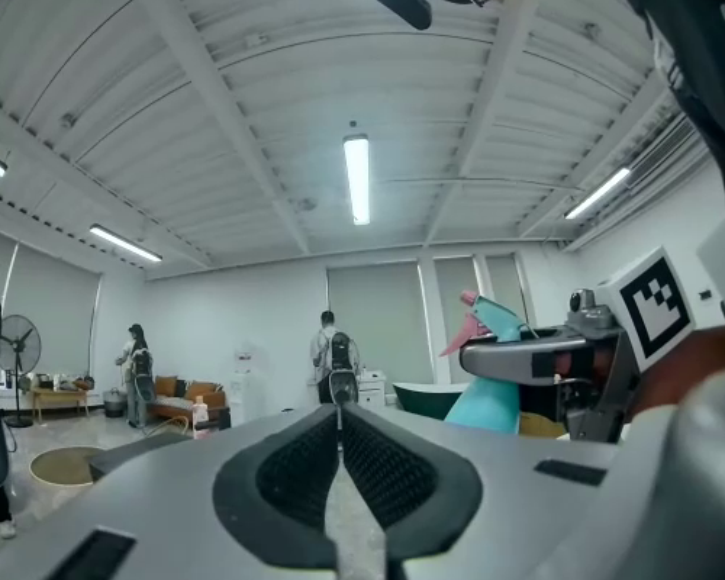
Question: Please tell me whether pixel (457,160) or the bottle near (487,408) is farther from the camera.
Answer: pixel (457,160)

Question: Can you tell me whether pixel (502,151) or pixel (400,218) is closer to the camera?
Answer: pixel (502,151)

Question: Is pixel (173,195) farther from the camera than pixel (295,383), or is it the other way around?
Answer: pixel (295,383)

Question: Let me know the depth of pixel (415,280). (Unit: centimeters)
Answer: 351 cm

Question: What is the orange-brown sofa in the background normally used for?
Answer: Sitting on

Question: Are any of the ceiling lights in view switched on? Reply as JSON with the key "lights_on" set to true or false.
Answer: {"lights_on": true}

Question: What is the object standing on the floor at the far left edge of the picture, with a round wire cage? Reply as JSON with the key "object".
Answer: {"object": "fan"}

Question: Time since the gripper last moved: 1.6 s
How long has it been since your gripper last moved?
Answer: My gripper last moved 1.6 s ago.

